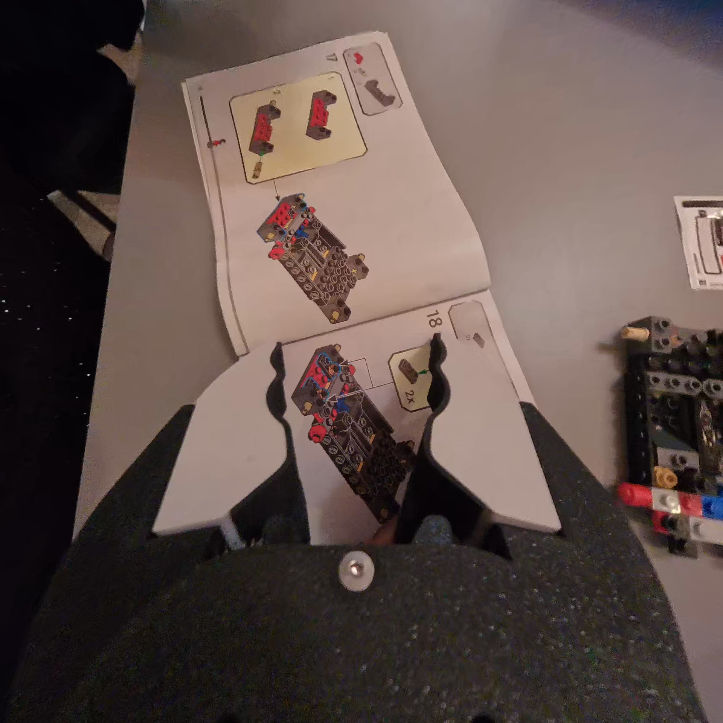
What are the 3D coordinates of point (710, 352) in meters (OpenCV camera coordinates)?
(0.152, -0.004, 0.132)

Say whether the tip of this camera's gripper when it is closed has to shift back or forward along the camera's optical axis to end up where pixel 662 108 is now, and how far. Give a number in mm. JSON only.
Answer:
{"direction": "forward", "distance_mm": 28}

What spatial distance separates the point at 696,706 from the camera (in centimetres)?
4.0

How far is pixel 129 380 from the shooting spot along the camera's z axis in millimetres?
149

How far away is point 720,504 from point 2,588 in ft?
0.97

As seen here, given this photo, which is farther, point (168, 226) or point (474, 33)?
point (474, 33)

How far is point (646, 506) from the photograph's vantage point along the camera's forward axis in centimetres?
12.0

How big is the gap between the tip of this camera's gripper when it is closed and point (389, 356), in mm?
16

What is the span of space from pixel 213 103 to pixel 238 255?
0.11 m

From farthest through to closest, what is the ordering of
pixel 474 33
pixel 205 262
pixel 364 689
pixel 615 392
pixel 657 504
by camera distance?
pixel 474 33, pixel 205 262, pixel 615 392, pixel 657 504, pixel 364 689

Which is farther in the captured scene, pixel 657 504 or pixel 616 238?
pixel 616 238

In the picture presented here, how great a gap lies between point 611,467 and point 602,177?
151 millimetres

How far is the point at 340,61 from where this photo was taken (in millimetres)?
189

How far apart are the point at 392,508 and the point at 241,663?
0.315ft

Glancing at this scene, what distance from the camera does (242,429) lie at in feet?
0.27

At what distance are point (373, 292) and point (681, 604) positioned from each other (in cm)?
18.0

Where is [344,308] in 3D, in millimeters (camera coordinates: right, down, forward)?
(-8, -26, 151)

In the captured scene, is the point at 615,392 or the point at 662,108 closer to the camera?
the point at 615,392

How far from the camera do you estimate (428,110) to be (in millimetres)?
178

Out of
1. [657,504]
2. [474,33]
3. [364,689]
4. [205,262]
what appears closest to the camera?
[364,689]

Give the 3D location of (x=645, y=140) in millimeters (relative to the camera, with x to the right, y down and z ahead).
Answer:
(157, -122, 168)

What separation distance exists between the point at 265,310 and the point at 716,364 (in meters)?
0.21

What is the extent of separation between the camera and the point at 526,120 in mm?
174

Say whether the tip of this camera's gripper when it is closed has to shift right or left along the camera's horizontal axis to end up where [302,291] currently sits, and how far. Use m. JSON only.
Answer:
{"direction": "left", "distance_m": 0.029}

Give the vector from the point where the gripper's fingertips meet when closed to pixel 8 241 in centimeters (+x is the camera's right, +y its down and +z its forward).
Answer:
(-18.2, -5.3, 1.4)

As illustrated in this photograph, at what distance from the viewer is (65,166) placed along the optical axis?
0.563 feet

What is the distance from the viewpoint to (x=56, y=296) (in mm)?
161
